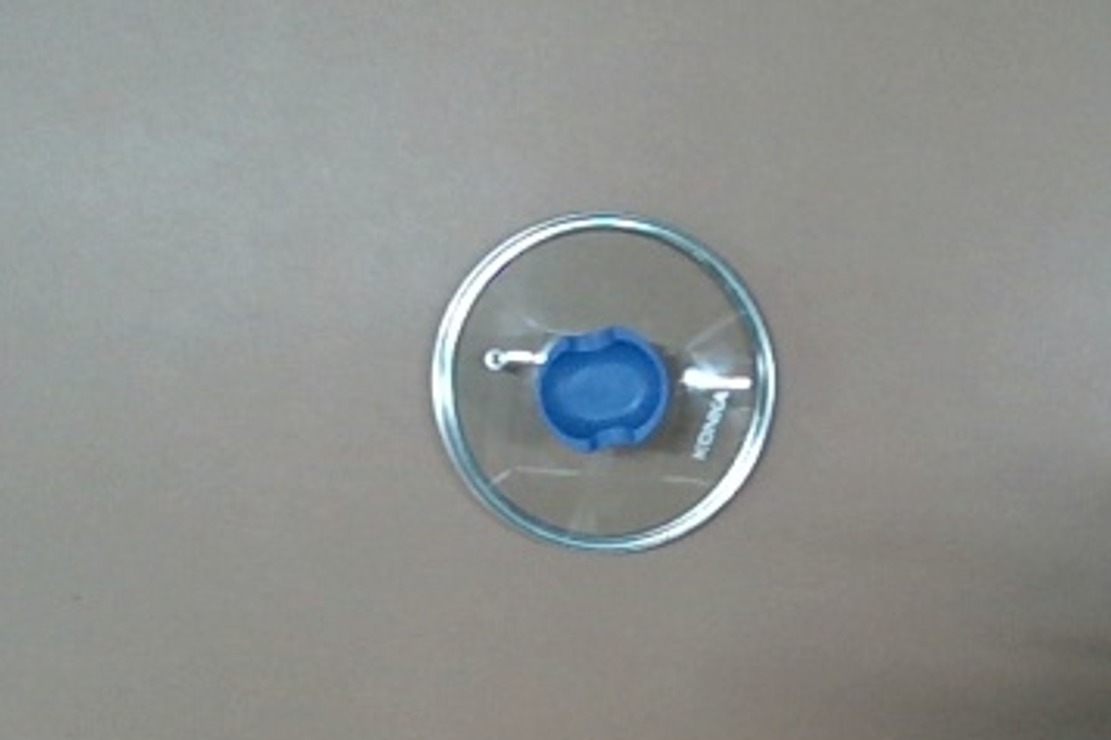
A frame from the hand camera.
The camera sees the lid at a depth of 22 inches.
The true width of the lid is 7 inches.
